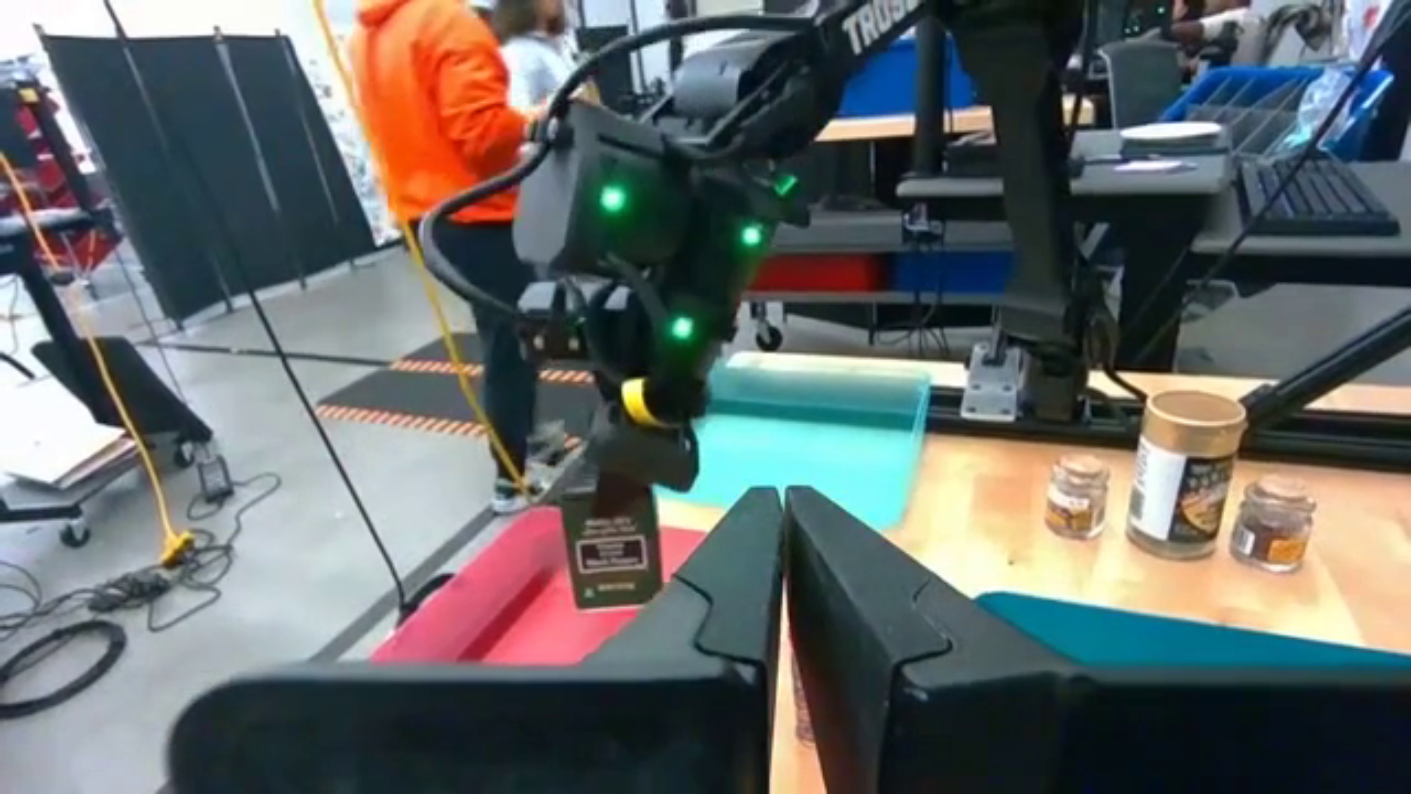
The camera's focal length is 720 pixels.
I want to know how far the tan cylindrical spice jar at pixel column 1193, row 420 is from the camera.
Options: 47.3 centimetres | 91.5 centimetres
47.3 centimetres
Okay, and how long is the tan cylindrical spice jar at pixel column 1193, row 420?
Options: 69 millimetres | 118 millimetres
118 millimetres
